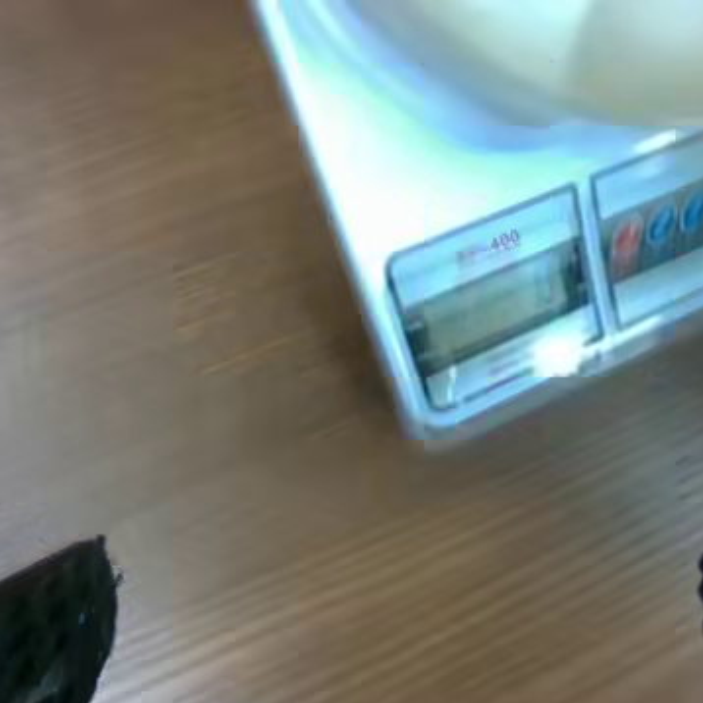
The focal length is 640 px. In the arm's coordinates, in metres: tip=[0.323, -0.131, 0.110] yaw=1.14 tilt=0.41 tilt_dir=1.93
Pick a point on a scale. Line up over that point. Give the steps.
Scale: at (548, 244)
Spot straight below the gripper: (314, 397)
Error right in the picture ≈ 0.074 m
Error up in the picture ≈ 0.050 m
Picture right, in the arm's axes = (cos(yaw), sin(yaw)) = (cos(1.14), sin(1.14)) = (0.418, 0.909)
Picture up, in the arm's axes = (-sin(yaw), cos(yaw)) = (-0.909, 0.418)
Move = error right × picture right + error up × picture up = 0.074 × (0.418, 0.909) + 0.050 × (-0.909, 0.418) = (-0.015, 0.088) m
Goal = tip + move = (0.323, -0.131) + (-0.015, 0.088) = (0.308, -0.043) m
Distance to move = √((-0.015)² + 0.088²) = 0.089 m
Lined up already (within 0.02 m)? 0.089 ≥ 0.02, so no
